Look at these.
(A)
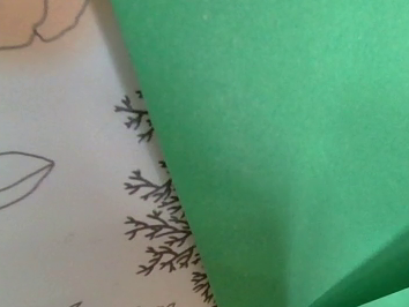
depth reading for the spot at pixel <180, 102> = 68 millimeters
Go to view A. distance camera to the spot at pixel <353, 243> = 88 millimeters
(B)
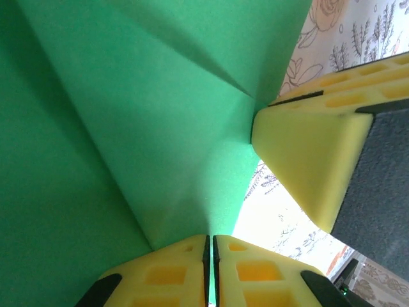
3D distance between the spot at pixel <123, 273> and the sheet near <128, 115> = 40 millimeters
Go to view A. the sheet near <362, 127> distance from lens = 81 millimeters
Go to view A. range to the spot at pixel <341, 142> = 80 millimeters
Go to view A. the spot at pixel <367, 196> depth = 87 millimeters
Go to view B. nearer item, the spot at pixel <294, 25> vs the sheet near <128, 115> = the sheet near <128, 115>
